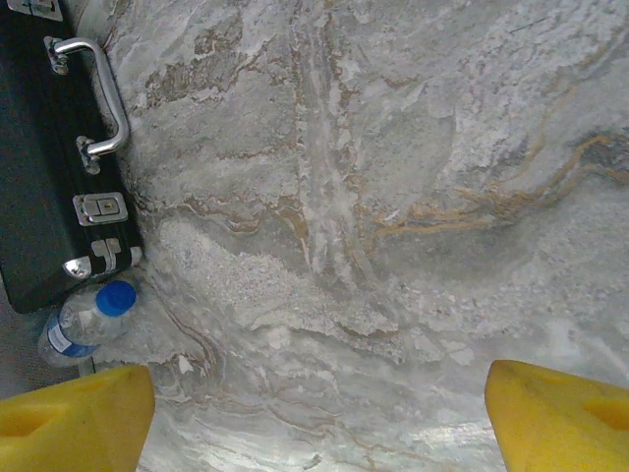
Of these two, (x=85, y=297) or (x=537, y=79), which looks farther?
(x=85, y=297)

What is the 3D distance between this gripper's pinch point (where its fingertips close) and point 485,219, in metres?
0.117

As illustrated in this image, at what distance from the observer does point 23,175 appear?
33.4 cm

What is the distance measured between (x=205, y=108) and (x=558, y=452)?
0.889 ft

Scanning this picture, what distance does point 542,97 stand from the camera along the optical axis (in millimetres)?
152

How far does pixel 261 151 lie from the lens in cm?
24.7

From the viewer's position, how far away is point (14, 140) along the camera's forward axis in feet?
1.090

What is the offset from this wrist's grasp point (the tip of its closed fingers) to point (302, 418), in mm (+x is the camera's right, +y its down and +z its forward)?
(-11, 92, 175)

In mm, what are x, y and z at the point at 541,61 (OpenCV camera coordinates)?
(89, -69, 150)

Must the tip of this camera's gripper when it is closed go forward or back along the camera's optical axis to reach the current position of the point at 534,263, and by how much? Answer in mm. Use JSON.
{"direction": "forward", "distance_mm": 70}

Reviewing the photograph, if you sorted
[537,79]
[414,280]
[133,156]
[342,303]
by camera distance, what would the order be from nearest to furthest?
[537,79]
[414,280]
[342,303]
[133,156]

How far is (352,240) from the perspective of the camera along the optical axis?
218 mm

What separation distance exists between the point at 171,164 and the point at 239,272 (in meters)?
0.108

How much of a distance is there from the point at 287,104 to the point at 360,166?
0.204 ft

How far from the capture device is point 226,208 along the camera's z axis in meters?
0.278

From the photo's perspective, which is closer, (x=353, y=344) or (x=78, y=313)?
(x=353, y=344)

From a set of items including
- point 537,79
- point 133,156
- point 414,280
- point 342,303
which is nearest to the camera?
point 537,79

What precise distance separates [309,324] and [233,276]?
0.074 meters

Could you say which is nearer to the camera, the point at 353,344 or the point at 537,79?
the point at 537,79

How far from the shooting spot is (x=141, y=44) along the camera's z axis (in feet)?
1.005

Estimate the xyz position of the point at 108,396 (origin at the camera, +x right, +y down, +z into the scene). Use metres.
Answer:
(-0.042, 0.032, 0.076)

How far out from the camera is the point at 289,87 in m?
0.225

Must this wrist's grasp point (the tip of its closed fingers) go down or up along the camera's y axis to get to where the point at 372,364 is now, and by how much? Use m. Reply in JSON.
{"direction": "down", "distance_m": 0.039}

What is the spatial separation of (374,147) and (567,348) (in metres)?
0.127

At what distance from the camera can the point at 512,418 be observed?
8.3 cm

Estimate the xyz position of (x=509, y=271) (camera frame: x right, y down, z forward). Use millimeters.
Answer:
(86, 16, 170)

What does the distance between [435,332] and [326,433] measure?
0.115 meters
